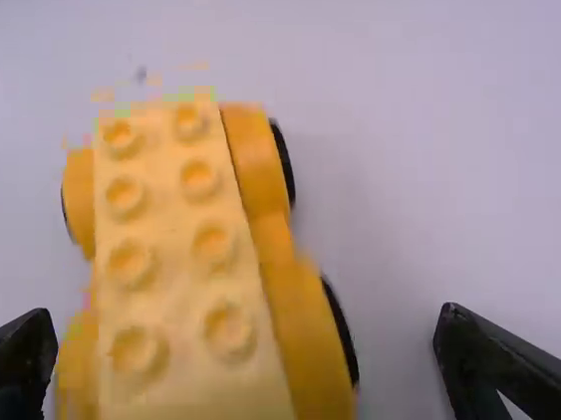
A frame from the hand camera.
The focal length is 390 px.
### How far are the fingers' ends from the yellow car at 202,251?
approximately 3.0 centimetres

